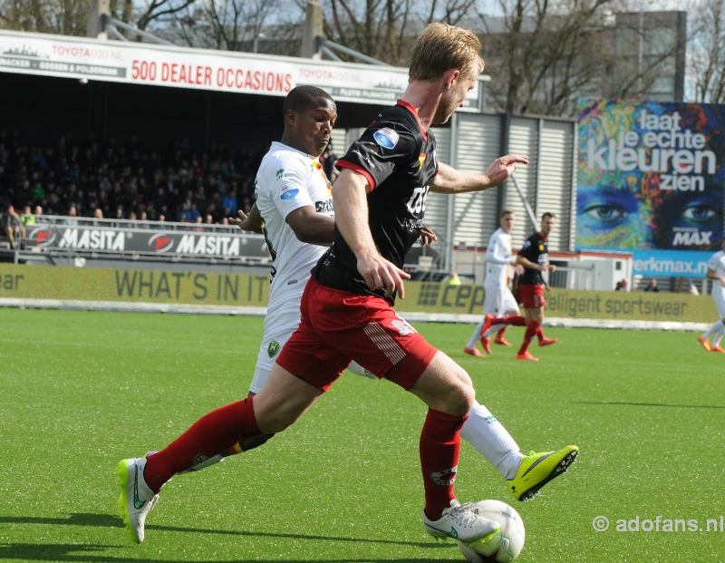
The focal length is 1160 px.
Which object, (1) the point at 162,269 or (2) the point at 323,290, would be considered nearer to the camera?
(2) the point at 323,290

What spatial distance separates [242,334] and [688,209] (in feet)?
90.2

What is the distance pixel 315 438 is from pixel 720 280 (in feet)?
45.8

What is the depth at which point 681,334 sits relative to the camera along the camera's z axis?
2783 cm

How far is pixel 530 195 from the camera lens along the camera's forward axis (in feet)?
149

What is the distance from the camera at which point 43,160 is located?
1375 inches

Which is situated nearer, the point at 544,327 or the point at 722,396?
the point at 722,396

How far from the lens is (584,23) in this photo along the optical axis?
166 ft

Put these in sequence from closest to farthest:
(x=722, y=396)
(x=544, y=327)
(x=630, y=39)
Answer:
(x=722, y=396) → (x=544, y=327) → (x=630, y=39)

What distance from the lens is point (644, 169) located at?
42.7 m

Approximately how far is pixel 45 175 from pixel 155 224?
663cm

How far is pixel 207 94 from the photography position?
38.3 m

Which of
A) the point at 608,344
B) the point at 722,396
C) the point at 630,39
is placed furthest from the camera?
the point at 630,39

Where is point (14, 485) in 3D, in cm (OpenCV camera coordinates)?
(-169, 99, 563)

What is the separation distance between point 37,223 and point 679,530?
24588mm

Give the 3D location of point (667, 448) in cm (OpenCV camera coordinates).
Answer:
(203, 111, 771)

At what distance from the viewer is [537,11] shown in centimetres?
5144

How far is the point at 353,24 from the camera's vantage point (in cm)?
5003

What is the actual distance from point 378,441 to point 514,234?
38.2 meters

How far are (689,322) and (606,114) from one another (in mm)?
14108

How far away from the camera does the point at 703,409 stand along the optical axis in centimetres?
1037

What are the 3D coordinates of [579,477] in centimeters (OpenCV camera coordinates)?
(121, 109, 646)
